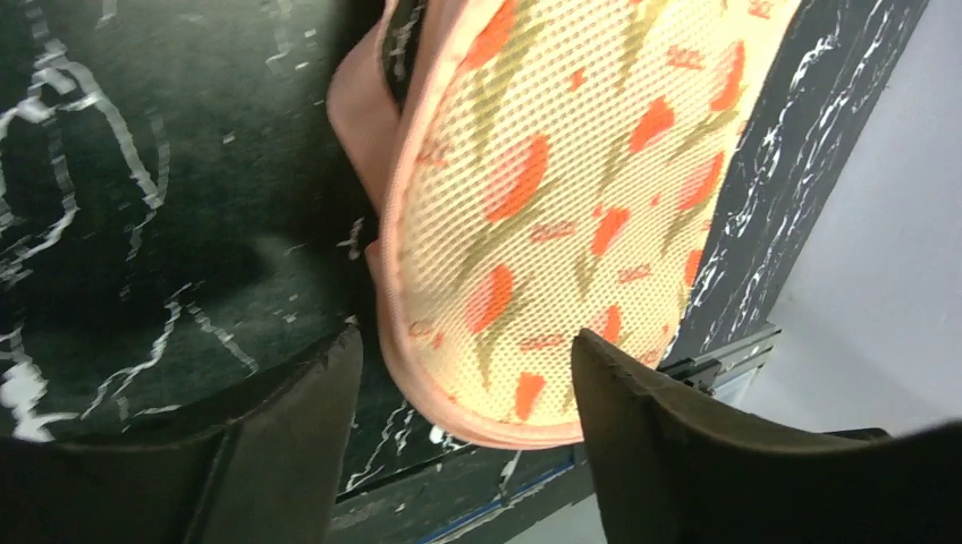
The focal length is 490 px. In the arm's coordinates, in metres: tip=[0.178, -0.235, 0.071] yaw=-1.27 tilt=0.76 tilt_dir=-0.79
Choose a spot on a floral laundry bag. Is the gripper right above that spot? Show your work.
Floral laundry bag: at (539, 118)
Going straight down, the gripper lands at: (433, 311)
Gap right in the picture ≈ 0.038 m
Gap up in the picture ≈ 0.056 m
Picture right, in the arm's axes = (cos(yaw), sin(yaw)) = (cos(-1.27), sin(-1.27)) = (0.296, -0.955)
Picture up, in the arm's axes = (-sin(yaw), cos(yaw)) = (0.955, 0.296)
Move = gap right × picture right + gap up × picture up = 0.038 × (0.296, -0.955) + 0.056 × (0.955, 0.296) = (0.065, -0.020) m
New position = tip + move = (0.178, -0.235) + (0.065, -0.020) = (0.243, -0.255) m
Length of the move = √(0.065² + (-0.020)²) = 0.068 m
Lined up (within 0.02 m)? 0.068 ≥ 0.02, so no
